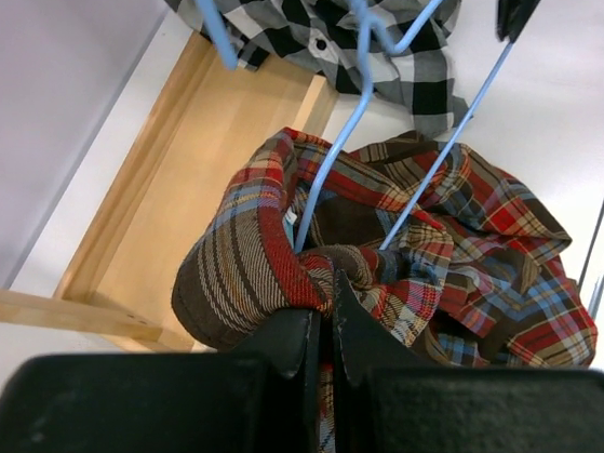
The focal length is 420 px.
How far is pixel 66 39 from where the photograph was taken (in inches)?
25.16

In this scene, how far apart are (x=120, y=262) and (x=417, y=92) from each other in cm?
44.7

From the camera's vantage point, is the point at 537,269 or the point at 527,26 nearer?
the point at 537,269

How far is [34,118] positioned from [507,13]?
0.654 metres

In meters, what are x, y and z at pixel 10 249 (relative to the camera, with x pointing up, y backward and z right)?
(-0.035, -0.667, -0.450)

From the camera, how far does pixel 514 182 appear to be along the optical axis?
40.2 cm

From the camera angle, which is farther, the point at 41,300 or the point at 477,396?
the point at 41,300

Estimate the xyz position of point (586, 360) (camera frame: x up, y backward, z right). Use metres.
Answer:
(-0.119, -0.358, 0.251)

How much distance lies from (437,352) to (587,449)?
1.018 ft

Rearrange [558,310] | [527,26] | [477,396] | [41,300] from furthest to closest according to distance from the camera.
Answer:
1. [527,26]
2. [41,300]
3. [558,310]
4. [477,396]

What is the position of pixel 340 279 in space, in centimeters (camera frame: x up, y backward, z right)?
(-1.7, -13.2, 1.2)

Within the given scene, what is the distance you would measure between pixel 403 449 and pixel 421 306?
168 mm

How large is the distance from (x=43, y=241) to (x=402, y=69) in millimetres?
580

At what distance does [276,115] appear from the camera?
583mm

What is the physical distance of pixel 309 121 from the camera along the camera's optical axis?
0.516 meters

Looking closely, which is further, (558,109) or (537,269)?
(558,109)

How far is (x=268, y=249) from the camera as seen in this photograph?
0.404ft

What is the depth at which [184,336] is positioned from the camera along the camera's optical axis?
1.709 feet

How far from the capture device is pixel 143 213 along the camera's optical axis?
23.76 inches

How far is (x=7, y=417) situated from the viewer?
33 millimetres

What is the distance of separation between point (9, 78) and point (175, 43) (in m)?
0.245

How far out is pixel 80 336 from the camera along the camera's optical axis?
0.578 meters

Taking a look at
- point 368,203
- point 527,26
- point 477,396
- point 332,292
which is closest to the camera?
point 477,396
